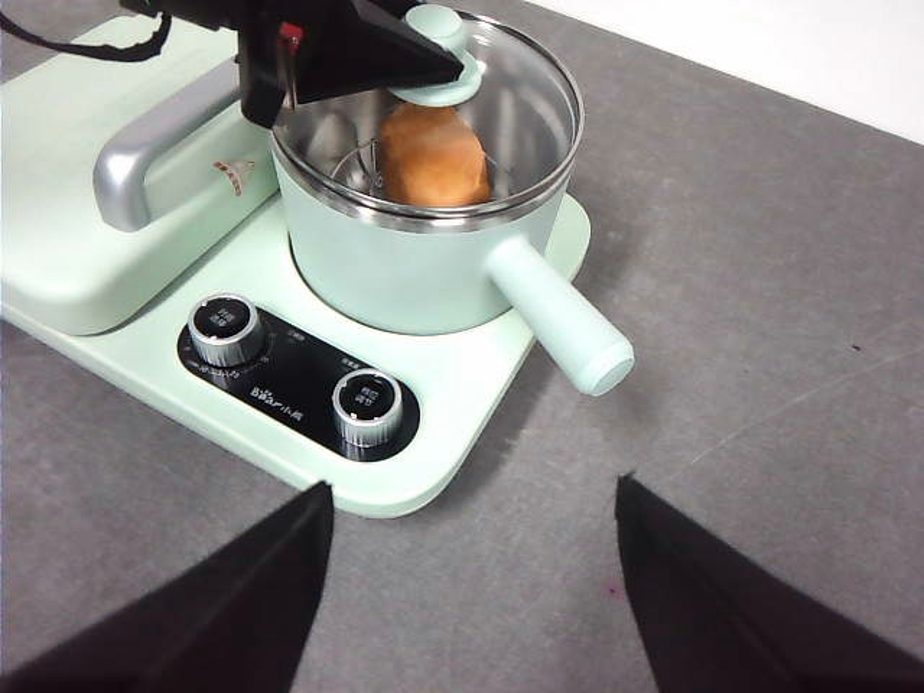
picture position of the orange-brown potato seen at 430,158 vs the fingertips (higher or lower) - higher
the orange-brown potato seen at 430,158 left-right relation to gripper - left
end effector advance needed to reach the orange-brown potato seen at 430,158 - 23.1 cm
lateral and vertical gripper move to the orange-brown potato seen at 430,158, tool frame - 2.2 cm to the left, then 4.1 cm up
